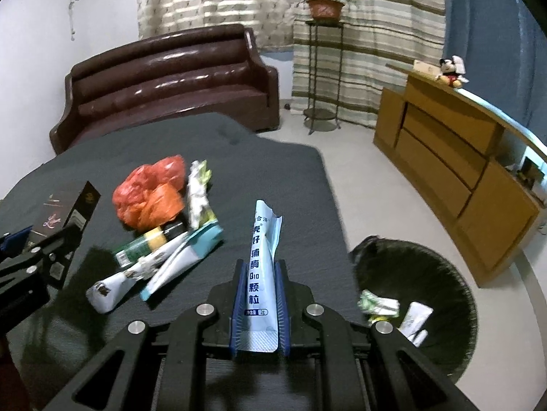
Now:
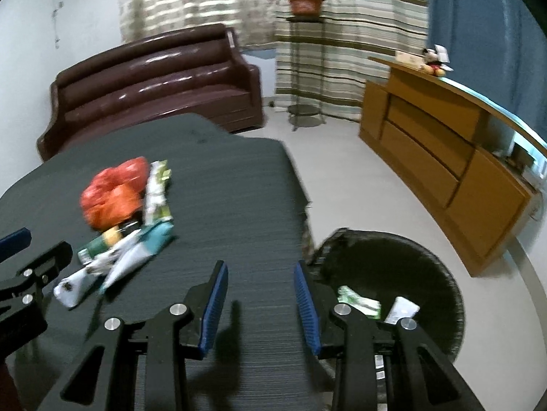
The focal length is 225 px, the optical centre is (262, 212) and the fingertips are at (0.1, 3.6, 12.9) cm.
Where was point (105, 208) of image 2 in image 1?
[146, 208]
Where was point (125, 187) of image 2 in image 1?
[168, 186]
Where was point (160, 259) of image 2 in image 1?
[207, 264]
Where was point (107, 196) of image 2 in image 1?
[146, 195]
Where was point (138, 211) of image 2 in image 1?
[182, 212]
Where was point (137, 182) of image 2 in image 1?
[177, 182]
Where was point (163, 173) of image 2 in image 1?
[203, 174]
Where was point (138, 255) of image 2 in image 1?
[186, 259]
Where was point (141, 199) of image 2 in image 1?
[182, 200]
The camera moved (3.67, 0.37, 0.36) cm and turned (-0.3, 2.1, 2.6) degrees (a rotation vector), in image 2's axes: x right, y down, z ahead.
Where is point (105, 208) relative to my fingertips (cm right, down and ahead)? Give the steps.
Same point in image 1: (146, 208)
Lens distortion: too large to triangulate
Depth ≈ 17.1 cm
Right of the camera ≈ -14.5 cm
Down from the camera ≈ -0.3 cm
Offset = (right, down, depth) - fingertips = (-14.5, -0.3, 17.1) - (0.1, 3.6, 12.9) = (-14.6, -3.9, 4.2) cm
Between the fingers? no
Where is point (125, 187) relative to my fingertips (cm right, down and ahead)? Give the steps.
Same point in image 1: (168, 186)
Lens distortion: too large to triangulate
Depth ≈ 18.4 cm
Right of the camera ≈ -13.1 cm
Down from the camera ≈ -2.4 cm
Offset = (right, down, depth) - fingertips = (-13.1, -2.4, 18.4) - (0.1, 3.6, 12.9) = (-13.2, -6.0, 5.5) cm
Between the fingers? no
